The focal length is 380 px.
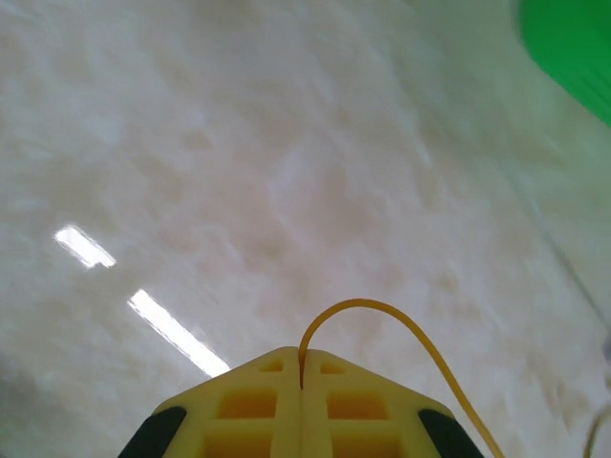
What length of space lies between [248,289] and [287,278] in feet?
0.077

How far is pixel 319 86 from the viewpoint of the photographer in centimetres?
20.0

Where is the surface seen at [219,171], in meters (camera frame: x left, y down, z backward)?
(0.043, -0.033, -0.201)

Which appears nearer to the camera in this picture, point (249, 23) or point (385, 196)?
point (249, 23)

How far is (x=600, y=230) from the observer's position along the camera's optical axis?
0.249 m

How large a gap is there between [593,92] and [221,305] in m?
0.230

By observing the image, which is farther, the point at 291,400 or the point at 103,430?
the point at 103,430

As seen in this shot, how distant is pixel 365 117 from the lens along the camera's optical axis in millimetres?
208

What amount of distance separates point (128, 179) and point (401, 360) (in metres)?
0.197

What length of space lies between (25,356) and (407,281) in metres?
0.222

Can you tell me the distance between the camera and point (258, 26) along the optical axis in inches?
7.45

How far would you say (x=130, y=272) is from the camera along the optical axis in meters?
0.204

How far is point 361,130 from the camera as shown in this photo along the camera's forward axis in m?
0.209

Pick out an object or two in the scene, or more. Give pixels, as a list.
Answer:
- thin yellow cable (385, 308)

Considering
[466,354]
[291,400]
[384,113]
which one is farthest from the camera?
[466,354]

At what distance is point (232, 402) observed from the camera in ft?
0.237

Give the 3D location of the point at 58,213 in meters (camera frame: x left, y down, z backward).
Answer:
(0.124, -0.010, -0.192)

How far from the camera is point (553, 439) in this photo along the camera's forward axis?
281mm
